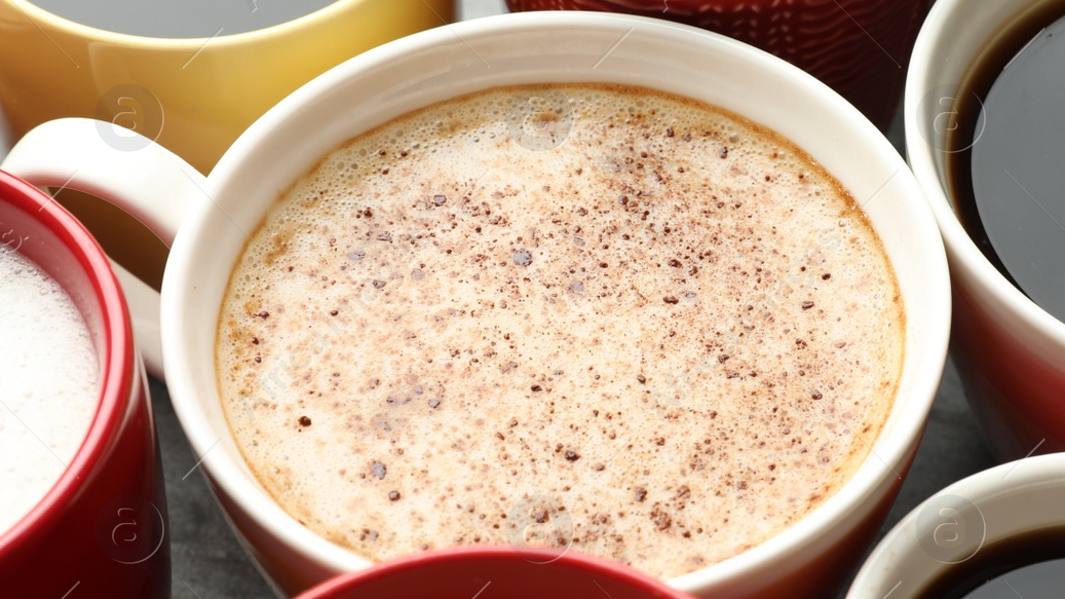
> At what distance from the camera does the cup handle located at (x=121, y=187) appear?
A) 12.6 centimeters B) 34.9 centimeters C) 21.0 centimeters D) 58.1 centimeters
B) 34.9 centimeters
> At what distance from the camera does the surface at (x=675, y=556) appear?
A) 19.8 centimeters B) 34.0 centimeters
B) 34.0 centimeters
> At what distance from the camera does the ceramic rim of cup located at (x=608, y=31) appear?
A) 71.0 centimeters B) 19.6 centimeters C) 37.3 centimeters
C) 37.3 centimeters
> At what distance from the camera does the white ceramic cup located at (x=458, y=72) appear?
A) 71.8 centimeters B) 262.6 centimeters C) 37.6 centimeters D) 137.3 centimeters
C) 37.6 centimeters
> At what distance from the camera does the surface at (x=592, y=255) appear?
A) 76.8 centimeters B) 160.3 centimeters C) 36.8 centimeters
C) 36.8 centimeters
> At what distance from the camera does the surface at (x=643, y=188) appear?
A) 37.5 centimeters B) 17.9 centimeters C) 8.6 centimeters
A) 37.5 centimeters
> Can you tell how far the surface at (x=490, y=105) is from the camera?
A) 73.8 centimeters B) 143.4 centimeters C) 278.8 centimeters D) 38.0 centimeters
D) 38.0 centimeters
> distance from the cup handle located at (x=121, y=187) to the white ceramic cup located at (x=458, y=72)?
A) 1.2 centimeters B) 5.4 centimeters C) 2.5 centimeters
B) 5.4 centimeters
